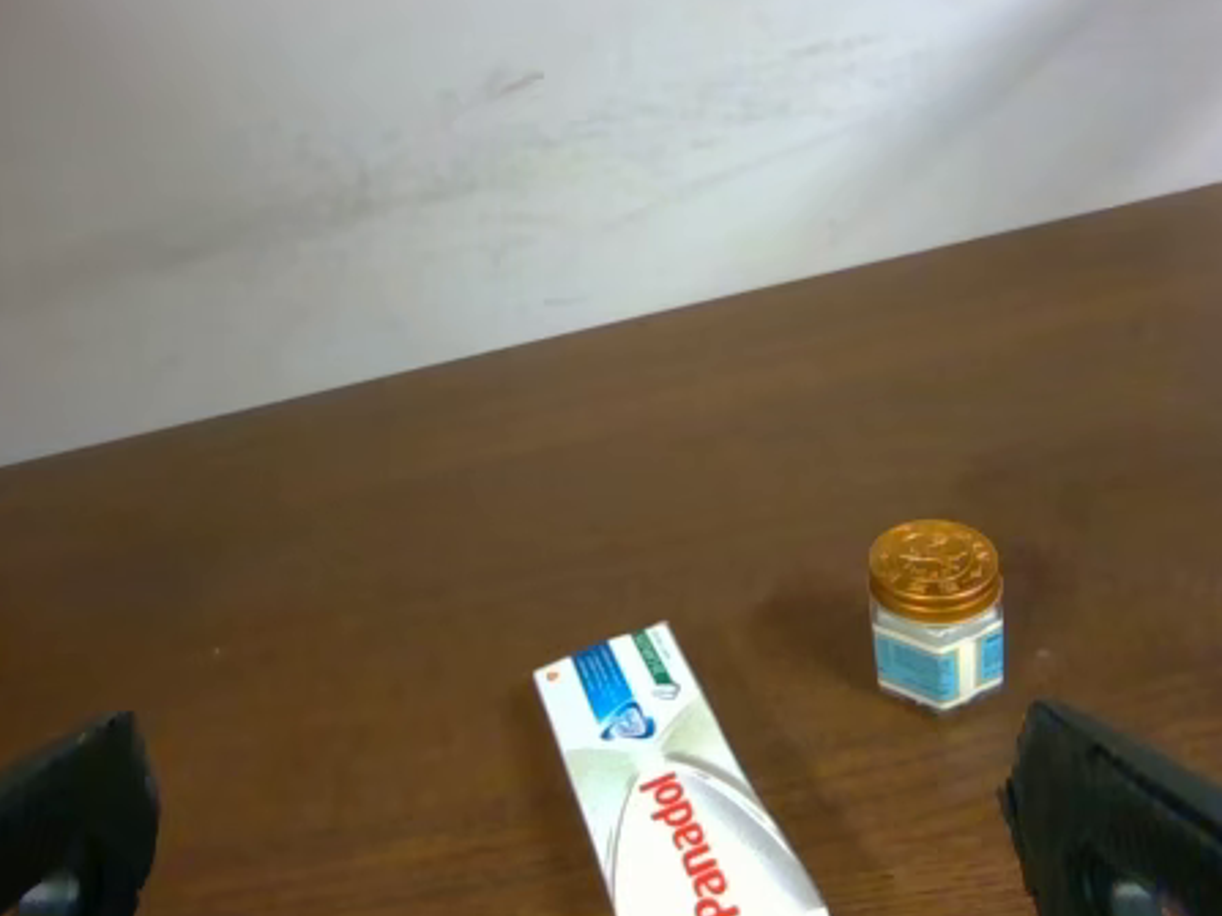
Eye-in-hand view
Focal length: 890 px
The 3D distance between the box at pixel (701, 865) and the small gold-lidded jar at pixel (930, 559) comes to 4.6 in.
Physically, the small gold-lidded jar at pixel (930, 559) is about 2.4 in in length.
The width across the small gold-lidded jar at pixel (930, 559) works out to 1.5 in.
From where the picture was taken, the box at pixel (701, 865) is about 9.2 in away.
